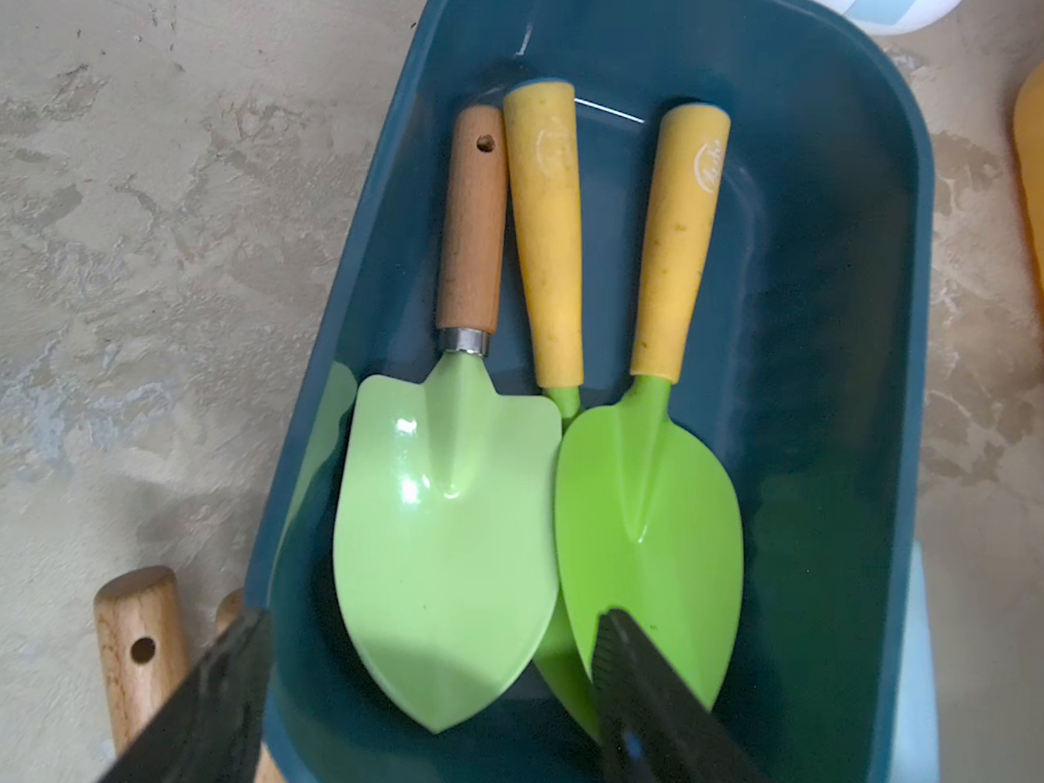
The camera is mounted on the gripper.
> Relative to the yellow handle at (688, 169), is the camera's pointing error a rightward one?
no
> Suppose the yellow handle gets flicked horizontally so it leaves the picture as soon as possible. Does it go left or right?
right
